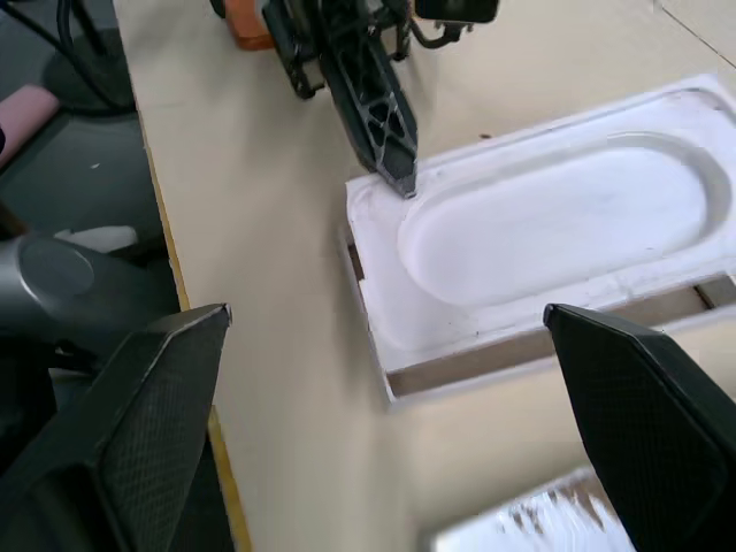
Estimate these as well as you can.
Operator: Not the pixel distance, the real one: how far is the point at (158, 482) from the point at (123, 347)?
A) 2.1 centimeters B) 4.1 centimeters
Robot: A)
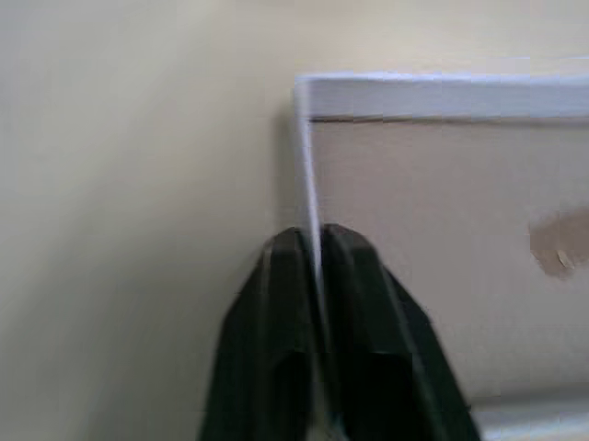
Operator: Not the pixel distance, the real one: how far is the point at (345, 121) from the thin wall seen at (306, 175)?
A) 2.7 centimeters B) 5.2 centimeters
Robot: A)
